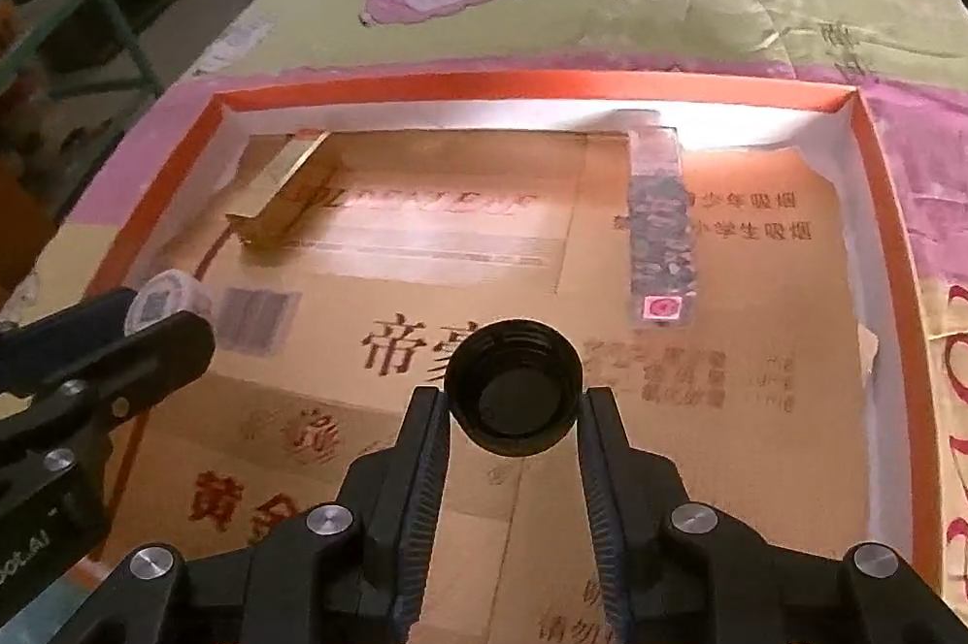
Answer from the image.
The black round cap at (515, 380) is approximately 2.9 cm in width.
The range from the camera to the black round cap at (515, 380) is 12.6 cm.
